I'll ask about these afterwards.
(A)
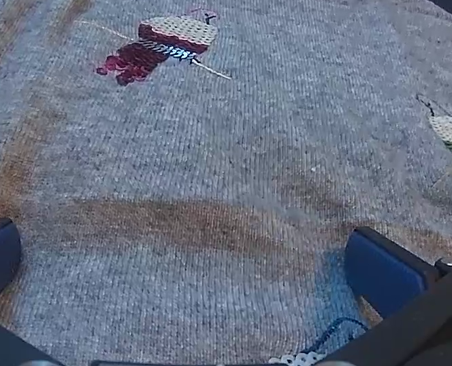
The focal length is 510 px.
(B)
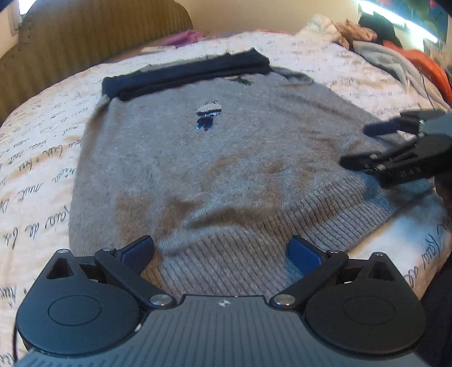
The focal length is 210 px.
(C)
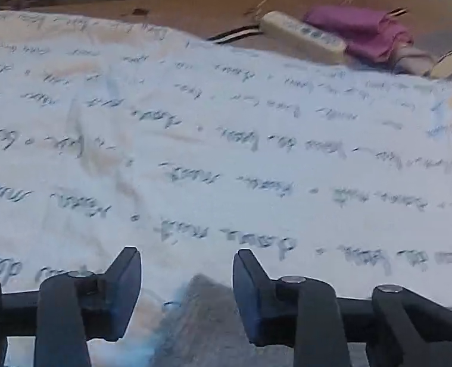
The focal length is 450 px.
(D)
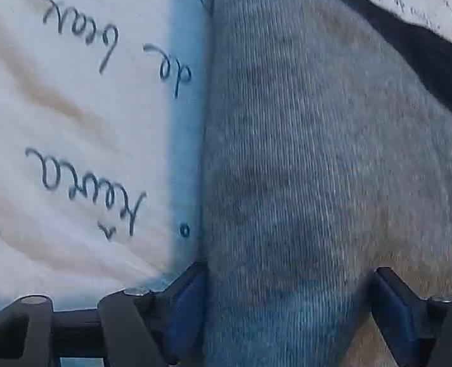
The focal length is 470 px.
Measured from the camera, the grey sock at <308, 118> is 158 millimetres away.
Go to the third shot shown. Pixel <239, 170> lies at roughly 357 millimetres from the camera.
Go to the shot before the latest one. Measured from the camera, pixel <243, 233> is 298 millimetres away.
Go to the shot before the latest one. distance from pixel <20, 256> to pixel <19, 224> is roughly 29 millimetres
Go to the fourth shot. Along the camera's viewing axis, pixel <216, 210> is 151 millimetres out.
